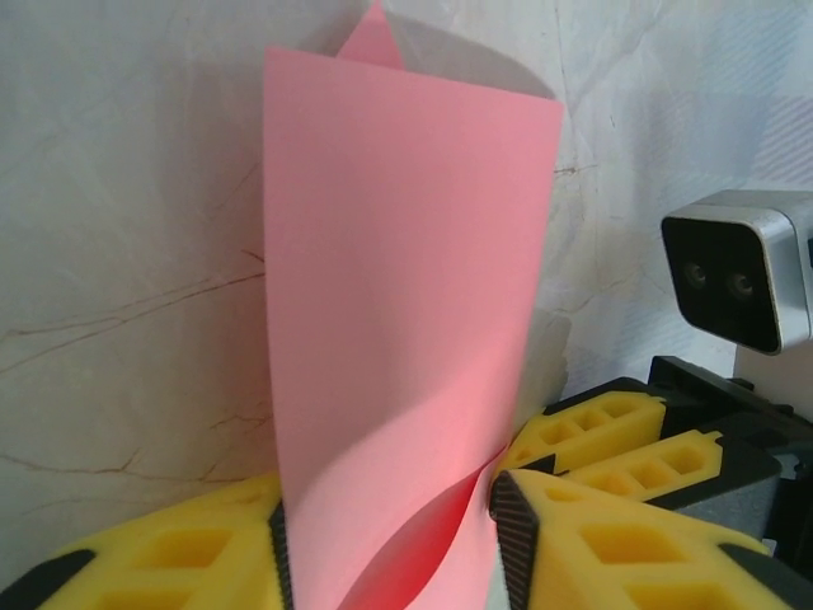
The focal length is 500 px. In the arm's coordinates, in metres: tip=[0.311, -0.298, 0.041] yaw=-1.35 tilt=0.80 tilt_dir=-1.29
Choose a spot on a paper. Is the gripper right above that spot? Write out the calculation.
Paper: pixel (407, 254)
Spot straight below the gripper: (356, 462)
Error right in the image ≈ 0.017 m
Error up in the image ≈ 0.040 m
Image right, in the arm's axes = (cos(yaw), sin(yaw)) = (cos(-1.35), sin(-1.35)) = (0.219, -0.976)
Image up, in the arm's axes = (-sin(yaw), cos(yaw)) = (0.976, 0.219)
Move = error right × image right + error up × image up = 0.017 × (0.219, -0.976) + 0.040 × (0.976, 0.219) = (0.043, -0.008) m
Target = tip + move = (0.311, -0.298) + (0.043, -0.008) = (0.354, -0.306) m
Length of the move = √(0.043² + (-0.008)²) = 0.044 m
Lined up (within 0.02 m)? 0.044 ≥ 0.02, so no
